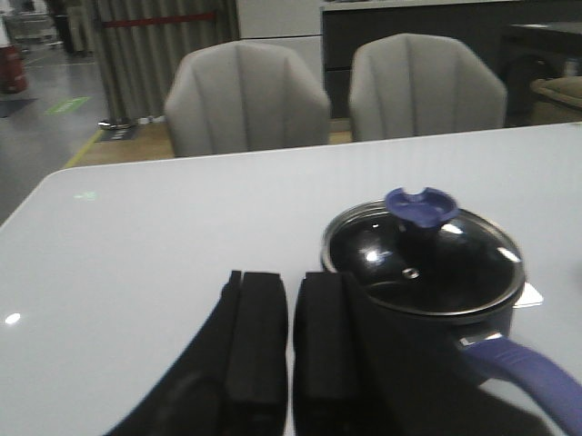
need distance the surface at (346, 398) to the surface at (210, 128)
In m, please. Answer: 1.301m
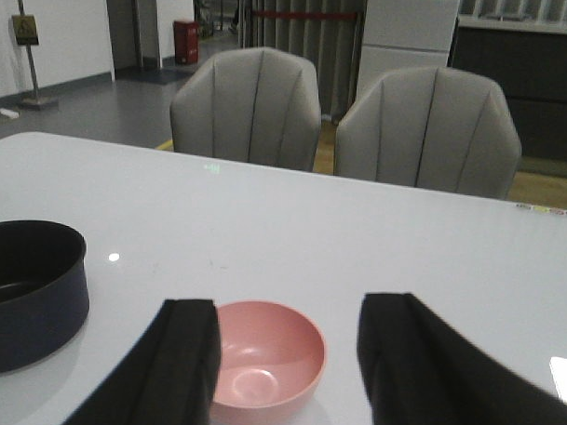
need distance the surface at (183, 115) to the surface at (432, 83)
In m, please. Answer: 0.730m
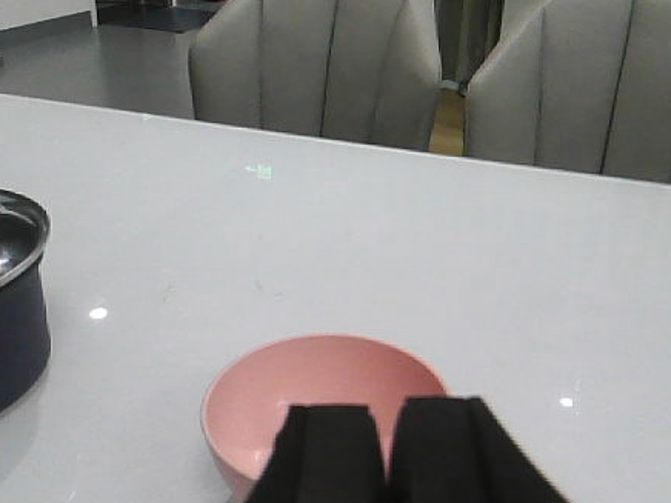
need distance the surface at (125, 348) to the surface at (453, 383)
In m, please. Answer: 0.234m
